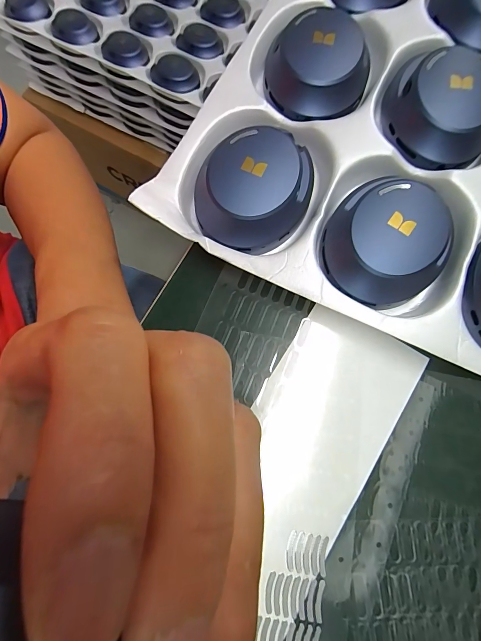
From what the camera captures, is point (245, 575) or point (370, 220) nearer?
point (245, 575)

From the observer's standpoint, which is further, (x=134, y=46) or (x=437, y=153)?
(x=134, y=46)

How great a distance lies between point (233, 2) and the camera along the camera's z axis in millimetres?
692

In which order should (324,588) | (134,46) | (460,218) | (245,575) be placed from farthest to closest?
1. (134,46)
2. (460,218)
3. (324,588)
4. (245,575)

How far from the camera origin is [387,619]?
171mm

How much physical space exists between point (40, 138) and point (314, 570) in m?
0.367

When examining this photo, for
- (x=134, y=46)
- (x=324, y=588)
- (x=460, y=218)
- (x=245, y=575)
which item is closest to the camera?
(x=245, y=575)

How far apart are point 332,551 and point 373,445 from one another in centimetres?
6.3

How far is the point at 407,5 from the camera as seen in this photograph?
271 mm

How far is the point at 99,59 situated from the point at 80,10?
13.7cm

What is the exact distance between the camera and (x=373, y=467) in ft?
0.627

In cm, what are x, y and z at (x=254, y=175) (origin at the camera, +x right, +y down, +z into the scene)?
(0.9, -8.9, 20.6)

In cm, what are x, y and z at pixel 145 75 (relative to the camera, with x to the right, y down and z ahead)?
(-18.2, -46.6, 63.6)

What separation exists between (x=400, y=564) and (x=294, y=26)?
14.05 inches

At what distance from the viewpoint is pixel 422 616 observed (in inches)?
6.74

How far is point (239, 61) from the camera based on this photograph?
0.811 ft

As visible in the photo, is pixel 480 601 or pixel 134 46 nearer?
pixel 480 601

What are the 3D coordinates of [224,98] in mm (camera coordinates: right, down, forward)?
(-11, -156, 237)

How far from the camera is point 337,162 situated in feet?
0.748

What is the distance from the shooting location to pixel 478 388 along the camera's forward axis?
20.6 cm

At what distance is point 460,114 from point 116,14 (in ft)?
2.594

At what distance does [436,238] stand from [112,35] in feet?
2.561

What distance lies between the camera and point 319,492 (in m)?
0.187
